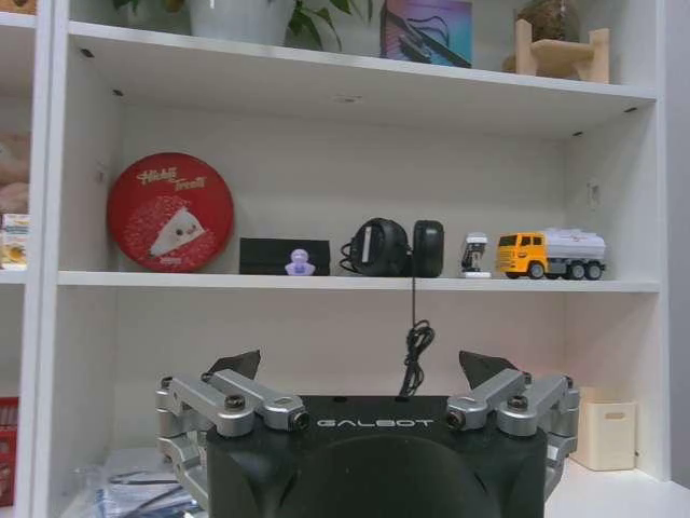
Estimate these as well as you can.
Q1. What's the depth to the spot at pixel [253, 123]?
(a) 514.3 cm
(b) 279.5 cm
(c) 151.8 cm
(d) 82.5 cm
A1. d

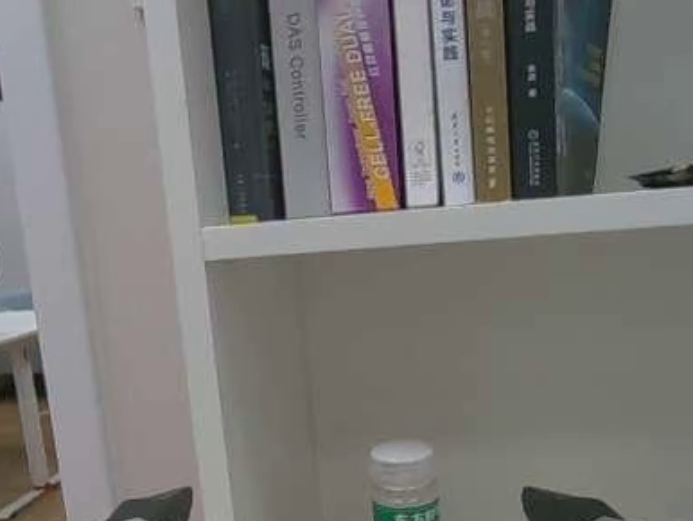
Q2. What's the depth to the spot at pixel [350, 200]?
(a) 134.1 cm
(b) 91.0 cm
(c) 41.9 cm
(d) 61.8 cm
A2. c

